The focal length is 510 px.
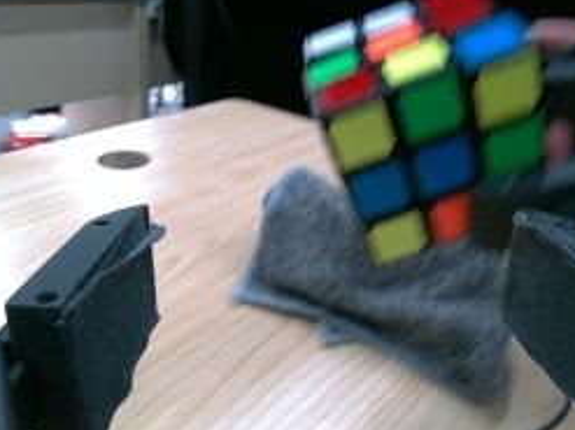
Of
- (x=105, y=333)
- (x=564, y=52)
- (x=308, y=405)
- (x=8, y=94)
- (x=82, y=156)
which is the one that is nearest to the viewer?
(x=105, y=333)

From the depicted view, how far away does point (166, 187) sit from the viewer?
0.433 meters

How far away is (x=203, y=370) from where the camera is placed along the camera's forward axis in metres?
0.248

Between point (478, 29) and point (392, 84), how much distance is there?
0.031 metres

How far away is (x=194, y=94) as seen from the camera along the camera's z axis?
156.0 cm

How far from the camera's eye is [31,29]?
1529mm

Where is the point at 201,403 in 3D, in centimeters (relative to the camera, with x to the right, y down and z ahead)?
(-4.0, 8.7, 23.0)

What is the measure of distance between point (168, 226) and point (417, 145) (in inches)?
10.51

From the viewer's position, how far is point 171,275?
317mm

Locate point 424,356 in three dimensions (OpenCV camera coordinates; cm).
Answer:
(7.3, 7.6, 26.7)

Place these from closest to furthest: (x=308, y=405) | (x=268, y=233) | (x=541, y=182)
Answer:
(x=541, y=182) → (x=308, y=405) → (x=268, y=233)

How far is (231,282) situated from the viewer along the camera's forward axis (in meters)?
0.316

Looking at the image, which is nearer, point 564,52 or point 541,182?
point 541,182

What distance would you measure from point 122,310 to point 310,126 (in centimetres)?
55.1

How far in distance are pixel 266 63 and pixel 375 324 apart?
121.1cm

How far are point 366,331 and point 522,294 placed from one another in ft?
0.640

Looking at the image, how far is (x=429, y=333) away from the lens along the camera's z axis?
0.269 metres

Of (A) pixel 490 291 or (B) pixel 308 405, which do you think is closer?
(B) pixel 308 405

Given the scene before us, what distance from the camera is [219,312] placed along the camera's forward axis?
0.948ft

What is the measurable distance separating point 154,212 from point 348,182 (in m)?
0.273

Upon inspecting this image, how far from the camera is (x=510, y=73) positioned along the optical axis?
0.419ft

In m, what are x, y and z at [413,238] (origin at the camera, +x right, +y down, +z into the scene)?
(0.038, 0.007, 0.154)

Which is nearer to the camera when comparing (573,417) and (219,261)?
(573,417)
